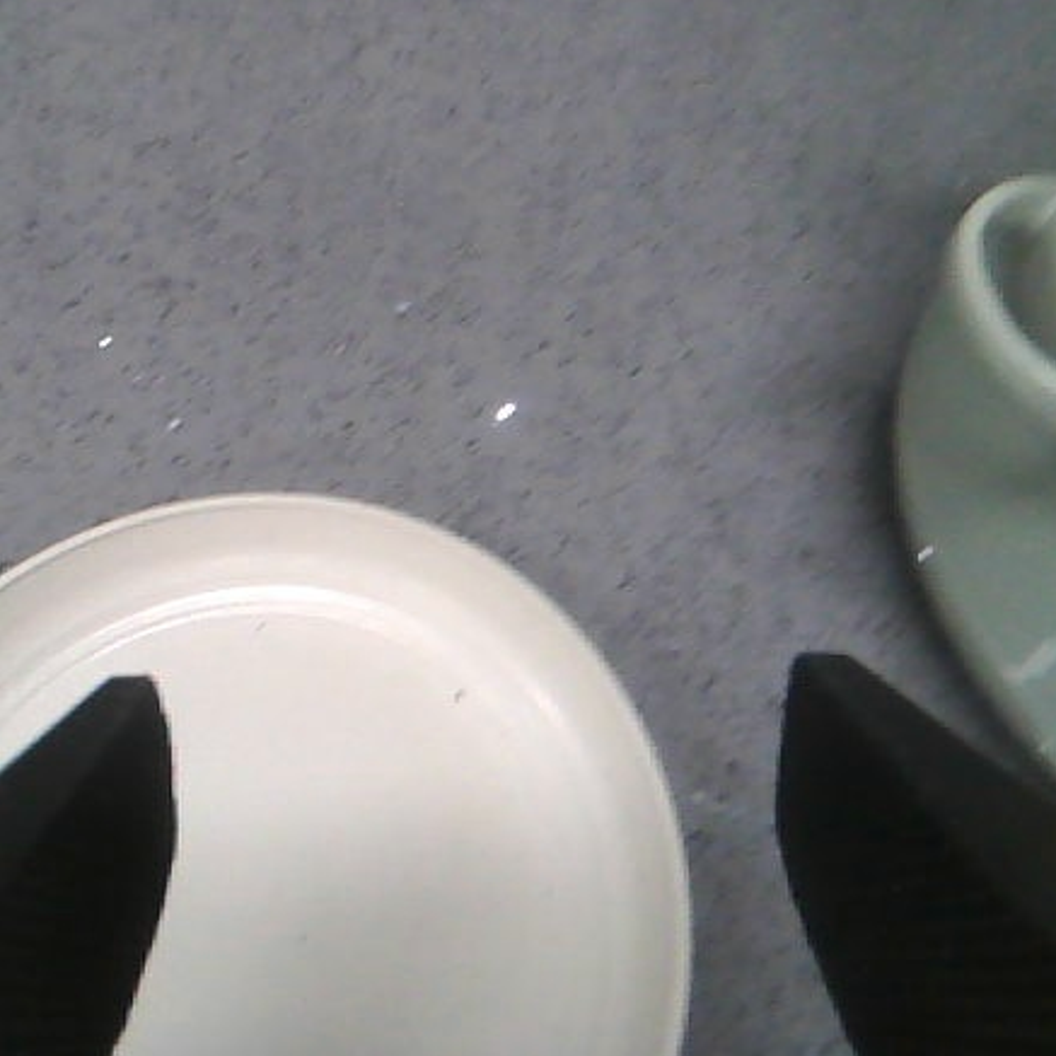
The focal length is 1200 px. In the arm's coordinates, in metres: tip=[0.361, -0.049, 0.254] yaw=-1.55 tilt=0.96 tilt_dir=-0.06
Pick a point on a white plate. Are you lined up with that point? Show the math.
White plate: at (334, 885)
Spot straight below the gripper: (360, 1020)
Gap right in the image ≈ -0.007 m
Gap up in the image ≈ 0.029 m
Image right, in the arm's axes = (cos(yaw), sin(yaw)) = (cos(-1.55), sin(-1.55)) = (0.021, -1.000)
Image up, in the arm's axes = (-sin(yaw), cos(yaw)) = (1.000, 0.021)
Move = gap right * image right + gap up * image up = -0.007 * (0.021, -1.000) + 0.029 * (1.000, 0.021) = (0.029, 0.008) m
New position = tip + move = (0.361, -0.049) + (0.029, 0.008) = (0.390, -0.041) m
Distance to move = sqrt(0.029^2 + 0.008^2) = 0.030 m
Lined up (within 0.02 m)? 0.030 >= 0.02, so no
